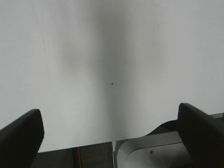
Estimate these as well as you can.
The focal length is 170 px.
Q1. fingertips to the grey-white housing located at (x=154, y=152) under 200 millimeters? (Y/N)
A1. N.

